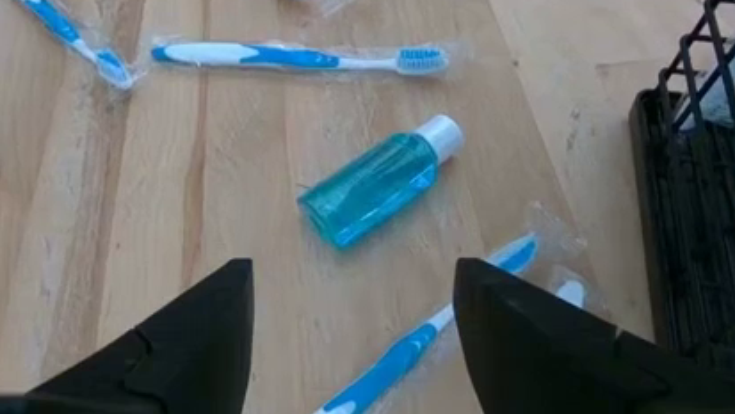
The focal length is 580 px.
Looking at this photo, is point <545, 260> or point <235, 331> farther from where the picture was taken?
Probably point <545, 260>.
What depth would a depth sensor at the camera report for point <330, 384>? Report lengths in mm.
249 mm or so.
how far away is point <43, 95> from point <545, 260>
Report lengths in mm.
Just about 301 mm.
